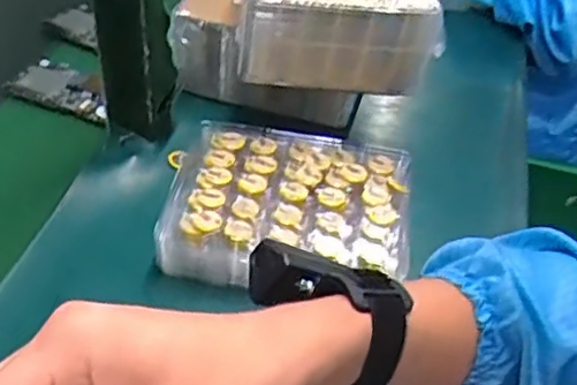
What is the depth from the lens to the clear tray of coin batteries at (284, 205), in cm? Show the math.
Edge pixels: (156, 223), (408, 247)
Real span parallel to the image plane ≈ 19.0 cm
Span in the image = sqrt((408 - 156)^2 + (247 - 223)^2) = 253 px
Focal length ≈ 680 px
Depth = focal length * real span / span in the image = 680 * 19.0 / 253 = 51.1 cm
